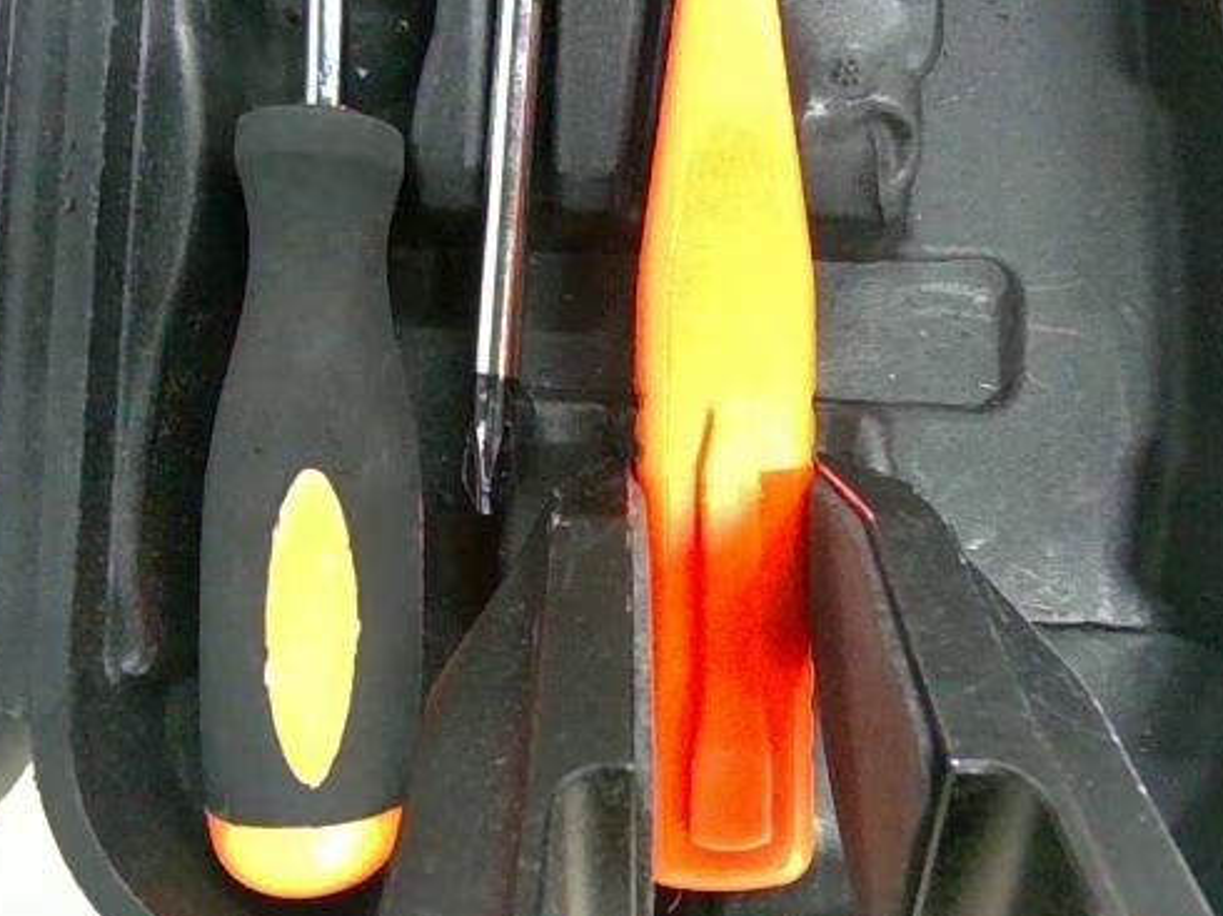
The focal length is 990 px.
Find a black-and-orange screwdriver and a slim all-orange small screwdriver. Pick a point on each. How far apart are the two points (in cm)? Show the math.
Black-and-orange screwdriver: at (305, 587), depth ≈ 9.9 cm
Slim all-orange small screwdriver: at (722, 285), depth ≈ 9.1 cm
Gap across the image ≈ 5.0 cm
Depth gap = 9.9 - 9.1 = 0.8 cm
Straight-line distance = √(gap across the image² + depth gap²) = √(5.0² + 0.8²) = 5.1 cm
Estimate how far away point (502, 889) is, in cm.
5.4
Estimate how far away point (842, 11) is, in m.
0.10
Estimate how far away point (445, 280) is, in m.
0.12
